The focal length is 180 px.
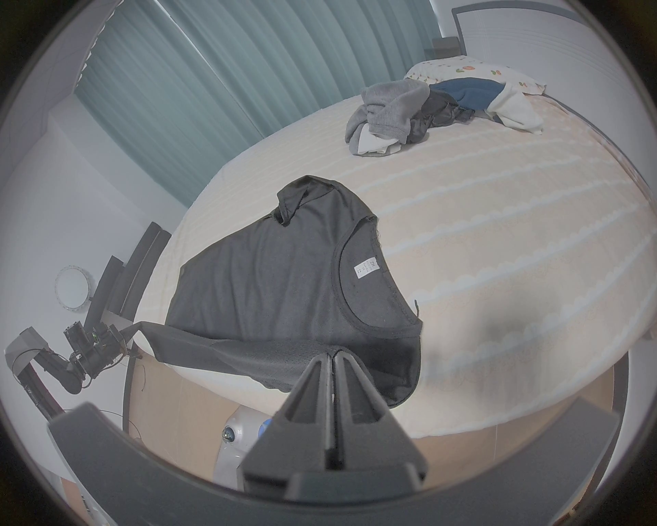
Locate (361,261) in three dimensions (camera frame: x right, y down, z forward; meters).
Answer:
(0.046, -0.001, 0.241)

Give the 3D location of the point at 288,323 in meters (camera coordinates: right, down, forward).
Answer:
(-0.056, 0.085, 0.239)

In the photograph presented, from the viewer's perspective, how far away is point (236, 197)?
60.0 cm

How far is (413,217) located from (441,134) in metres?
0.287

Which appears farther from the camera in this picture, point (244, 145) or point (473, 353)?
point (244, 145)

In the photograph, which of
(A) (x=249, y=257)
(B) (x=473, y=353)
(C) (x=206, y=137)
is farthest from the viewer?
(C) (x=206, y=137)

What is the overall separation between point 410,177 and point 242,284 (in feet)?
1.225

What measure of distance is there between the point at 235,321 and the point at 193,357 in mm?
120

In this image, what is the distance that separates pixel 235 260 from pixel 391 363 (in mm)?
363

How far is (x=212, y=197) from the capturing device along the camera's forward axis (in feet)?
2.668

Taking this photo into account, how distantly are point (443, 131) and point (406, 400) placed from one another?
529mm

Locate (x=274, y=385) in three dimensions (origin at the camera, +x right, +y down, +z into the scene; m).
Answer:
(-0.069, 0.157, 0.195)

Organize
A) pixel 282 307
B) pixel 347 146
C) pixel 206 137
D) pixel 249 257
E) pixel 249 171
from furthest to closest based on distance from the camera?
1. pixel 206 137
2. pixel 249 171
3. pixel 347 146
4. pixel 249 257
5. pixel 282 307

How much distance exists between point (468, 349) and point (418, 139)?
41.3cm

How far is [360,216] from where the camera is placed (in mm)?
269

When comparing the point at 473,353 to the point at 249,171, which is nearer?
the point at 473,353

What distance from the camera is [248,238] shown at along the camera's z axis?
0.398 m

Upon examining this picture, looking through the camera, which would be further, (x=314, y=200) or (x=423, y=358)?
(x=314, y=200)

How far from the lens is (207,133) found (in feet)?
4.259

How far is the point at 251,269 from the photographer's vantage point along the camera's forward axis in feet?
1.090

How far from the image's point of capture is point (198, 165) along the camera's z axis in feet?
5.239

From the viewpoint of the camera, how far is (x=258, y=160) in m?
0.773

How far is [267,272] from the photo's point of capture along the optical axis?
30.9 centimetres
